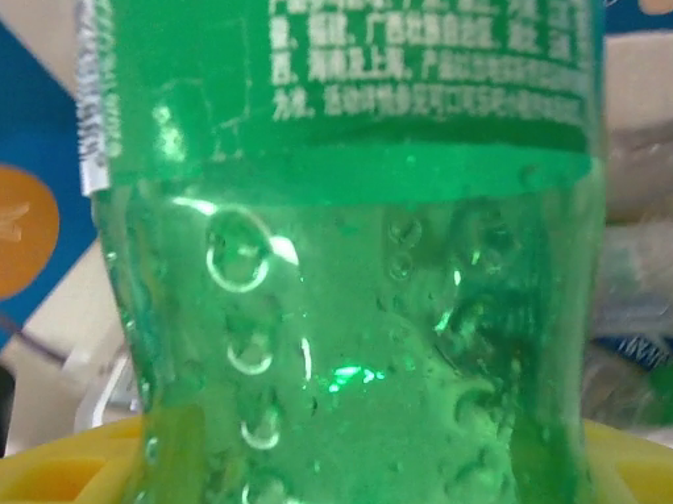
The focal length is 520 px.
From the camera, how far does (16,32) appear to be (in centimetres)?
57.7

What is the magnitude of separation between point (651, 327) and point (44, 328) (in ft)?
2.264

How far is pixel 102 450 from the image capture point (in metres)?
0.074

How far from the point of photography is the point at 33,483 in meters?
0.071

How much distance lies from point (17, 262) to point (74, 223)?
8.3 centimetres

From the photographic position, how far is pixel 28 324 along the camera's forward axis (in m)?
0.667

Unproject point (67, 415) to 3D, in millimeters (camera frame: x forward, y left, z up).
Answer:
(741, 381, -232)

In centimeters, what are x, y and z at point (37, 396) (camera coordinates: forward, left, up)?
(70.0, 40.0, -19.4)

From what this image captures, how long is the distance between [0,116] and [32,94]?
4.4cm

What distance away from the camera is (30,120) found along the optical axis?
0.611 metres

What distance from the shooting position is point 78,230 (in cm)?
69.0

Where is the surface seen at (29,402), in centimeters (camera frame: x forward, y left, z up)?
(69.2, 40.6, -19.9)

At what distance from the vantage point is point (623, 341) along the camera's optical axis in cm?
30.5

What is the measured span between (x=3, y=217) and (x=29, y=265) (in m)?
0.069

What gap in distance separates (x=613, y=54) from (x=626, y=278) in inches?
5.45

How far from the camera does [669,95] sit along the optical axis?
0.316 meters

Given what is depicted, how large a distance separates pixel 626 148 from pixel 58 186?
0.629 meters

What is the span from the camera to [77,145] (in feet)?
2.170

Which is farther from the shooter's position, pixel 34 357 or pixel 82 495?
pixel 34 357
